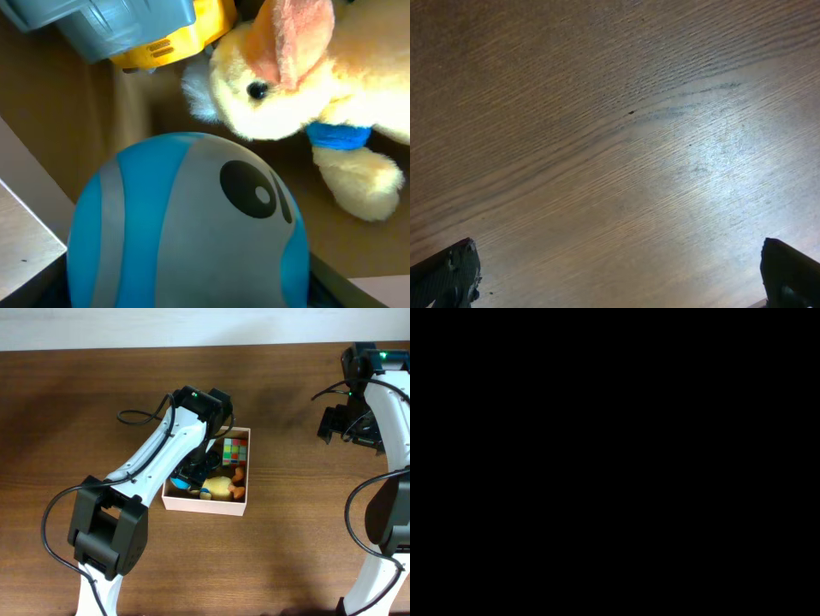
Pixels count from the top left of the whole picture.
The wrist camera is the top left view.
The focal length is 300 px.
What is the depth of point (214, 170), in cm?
7.2
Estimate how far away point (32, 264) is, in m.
0.320
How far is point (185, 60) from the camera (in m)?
0.155
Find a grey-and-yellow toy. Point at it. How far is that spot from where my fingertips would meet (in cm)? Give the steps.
Where the fingertips would meet: at (187, 248), depth ≈ 9.5 cm
Grey-and-yellow toy: at (106, 13), depth ≈ 7.6 cm
Forward = object depth - fingertip depth = 7.6 - 9.5 = -1.9 cm
Right of the fingertips ≈ -2.1 cm
Down from the fingertips ≈ -6.7 cm
Straight-line distance = √(forward² + right² + down²) = √((-1.9)² + (-2.1)² + (-6.7)²) = 7.3 cm
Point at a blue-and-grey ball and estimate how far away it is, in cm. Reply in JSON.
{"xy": [189, 225], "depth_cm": 6.4}
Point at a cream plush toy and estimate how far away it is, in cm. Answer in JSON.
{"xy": [392, 59], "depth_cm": 9.4}
